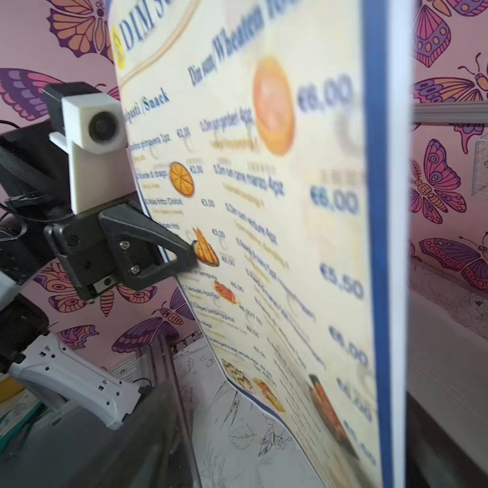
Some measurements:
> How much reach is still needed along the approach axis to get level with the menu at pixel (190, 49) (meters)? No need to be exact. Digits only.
0.06
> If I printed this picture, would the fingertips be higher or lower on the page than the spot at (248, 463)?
higher
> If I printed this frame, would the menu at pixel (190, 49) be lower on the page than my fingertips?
no
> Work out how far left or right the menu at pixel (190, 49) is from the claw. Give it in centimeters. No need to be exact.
3 to the left
